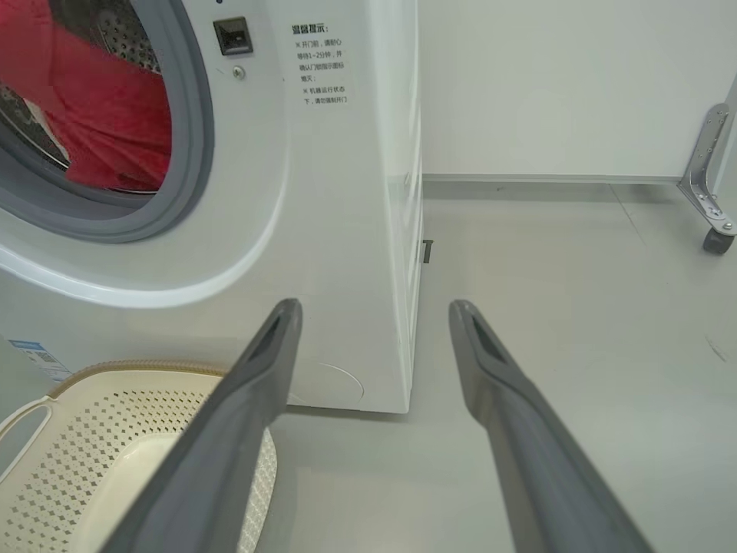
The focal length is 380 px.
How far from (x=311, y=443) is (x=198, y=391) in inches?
6.20

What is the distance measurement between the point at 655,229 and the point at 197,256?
0.849 metres

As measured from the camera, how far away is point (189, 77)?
0.805ft

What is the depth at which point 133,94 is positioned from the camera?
335 mm

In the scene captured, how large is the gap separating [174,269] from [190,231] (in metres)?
0.058

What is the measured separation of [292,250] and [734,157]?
119.9cm

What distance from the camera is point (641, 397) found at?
50.8 centimetres

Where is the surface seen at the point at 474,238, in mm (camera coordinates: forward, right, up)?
(792, 218, 79)

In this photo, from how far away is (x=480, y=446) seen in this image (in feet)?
1.550

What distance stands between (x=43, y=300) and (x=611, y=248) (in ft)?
2.963

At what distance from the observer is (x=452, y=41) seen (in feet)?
2.198

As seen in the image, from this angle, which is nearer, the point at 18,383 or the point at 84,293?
the point at 84,293

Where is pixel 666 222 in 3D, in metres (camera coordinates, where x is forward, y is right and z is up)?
(0.780, 0.611, 0.111)

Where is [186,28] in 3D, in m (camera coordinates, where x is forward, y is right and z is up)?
(0.227, -0.113, 0.155)

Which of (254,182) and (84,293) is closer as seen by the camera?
(254,182)

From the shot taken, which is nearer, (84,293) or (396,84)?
(396,84)

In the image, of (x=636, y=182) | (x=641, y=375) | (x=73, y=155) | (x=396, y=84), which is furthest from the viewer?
(x=636, y=182)

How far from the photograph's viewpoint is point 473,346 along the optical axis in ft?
0.292

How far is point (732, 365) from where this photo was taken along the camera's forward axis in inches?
20.82

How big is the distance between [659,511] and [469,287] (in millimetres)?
390

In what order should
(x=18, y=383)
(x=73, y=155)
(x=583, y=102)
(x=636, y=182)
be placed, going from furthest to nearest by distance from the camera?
(x=636, y=182) → (x=583, y=102) → (x=18, y=383) → (x=73, y=155)

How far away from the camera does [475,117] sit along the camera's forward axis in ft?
2.493

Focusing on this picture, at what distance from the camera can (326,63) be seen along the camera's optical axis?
0.708 feet
